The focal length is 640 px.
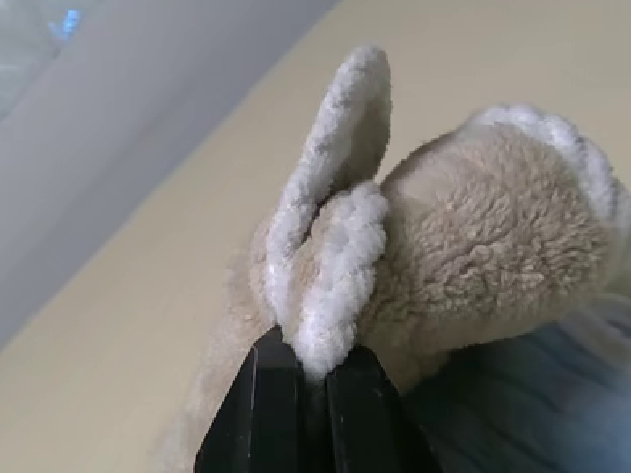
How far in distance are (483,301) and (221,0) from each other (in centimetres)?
125.7

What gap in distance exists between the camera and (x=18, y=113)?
1214 millimetres

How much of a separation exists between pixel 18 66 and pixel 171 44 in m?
0.30

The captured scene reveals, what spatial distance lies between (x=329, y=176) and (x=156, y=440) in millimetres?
356

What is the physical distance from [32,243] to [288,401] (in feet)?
4.41

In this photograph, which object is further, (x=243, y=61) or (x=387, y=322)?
(x=243, y=61)

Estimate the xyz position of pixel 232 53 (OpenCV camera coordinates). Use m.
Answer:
(-0.170, -0.367, 1.309)

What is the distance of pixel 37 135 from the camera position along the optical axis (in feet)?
4.06

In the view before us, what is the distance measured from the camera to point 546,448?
168mm

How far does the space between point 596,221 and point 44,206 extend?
4.298ft

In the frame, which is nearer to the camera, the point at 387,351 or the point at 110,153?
the point at 387,351

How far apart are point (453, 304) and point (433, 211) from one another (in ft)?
0.06

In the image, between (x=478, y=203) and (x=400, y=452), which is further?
(x=478, y=203)

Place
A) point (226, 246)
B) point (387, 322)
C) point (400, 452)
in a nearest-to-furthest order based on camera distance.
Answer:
point (400, 452) < point (387, 322) < point (226, 246)

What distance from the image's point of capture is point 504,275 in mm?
129

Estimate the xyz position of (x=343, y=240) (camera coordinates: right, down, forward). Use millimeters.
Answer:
(5, 1, 120)

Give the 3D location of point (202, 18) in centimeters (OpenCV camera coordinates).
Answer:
(-22.5, -42.7, 126.9)

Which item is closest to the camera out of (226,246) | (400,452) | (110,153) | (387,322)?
(400,452)

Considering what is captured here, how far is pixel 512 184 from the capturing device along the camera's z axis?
5.31 inches

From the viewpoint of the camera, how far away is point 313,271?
120 mm

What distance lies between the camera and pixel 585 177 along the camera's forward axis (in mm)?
138

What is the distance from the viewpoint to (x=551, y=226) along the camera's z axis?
0.13 m

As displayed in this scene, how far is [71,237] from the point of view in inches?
52.05
